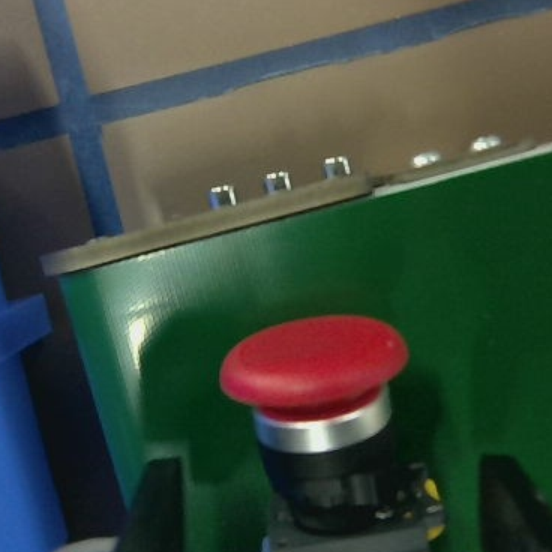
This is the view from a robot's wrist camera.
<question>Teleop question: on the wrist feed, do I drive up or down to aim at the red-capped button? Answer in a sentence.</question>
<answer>For the fingers to point right at the red-capped button, the wrist-cam view says move up.</answer>
